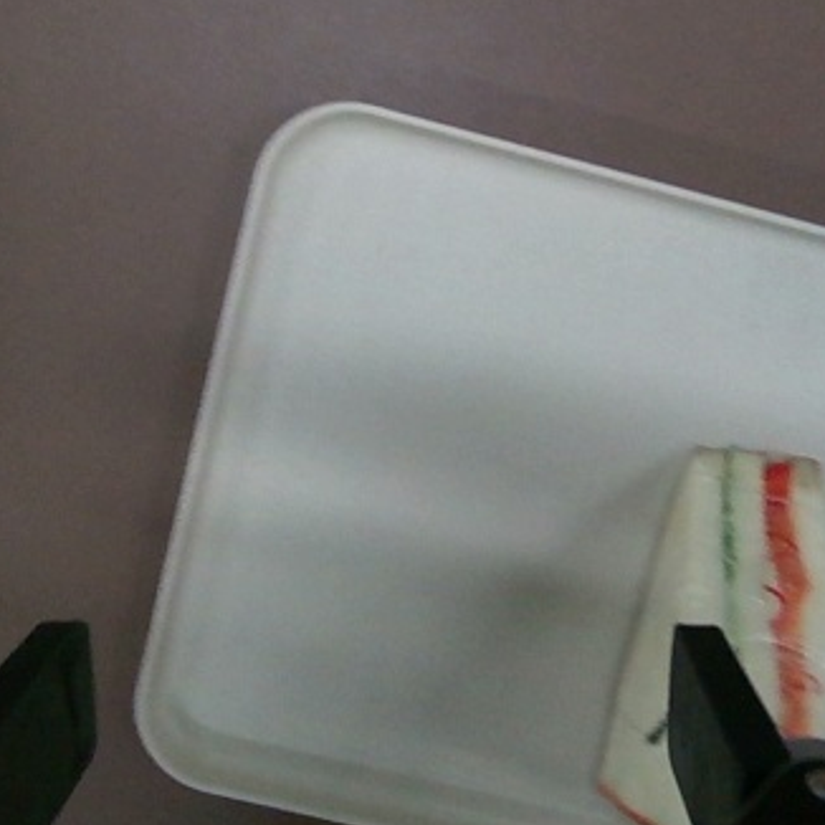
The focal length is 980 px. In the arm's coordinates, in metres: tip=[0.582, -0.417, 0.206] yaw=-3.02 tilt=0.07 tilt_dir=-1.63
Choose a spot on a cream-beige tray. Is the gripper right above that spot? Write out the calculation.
Cream-beige tray: at (431, 411)
Going straight down, the gripper lands at: (419, 410)
Offset right in the image ≈ 0.004 m
Offset up in the image ≈ 0.000 m
Image right, in the arm's axes = (cos(yaw), sin(yaw)) = (cos(-3.02), sin(-3.02)) = (-0.993, -0.121)
Image up, in the arm's axes = (-sin(yaw), cos(yaw)) = (0.121, -0.993)
Move = offset right × image right + offset up × image up = 0.004 × (-0.993, -0.121) + 0.000 × (0.121, -0.993) = (-0.004, 0.000) m
New position = tip + move = (0.582, -0.417) + (-0.004, 0.000) = (0.578, -0.417) m
Length of the move = √((-0.004)² + 0.000²) = 0.004 m
Lined up (within 0.02 m)? 0.004 < 0.02, so yes
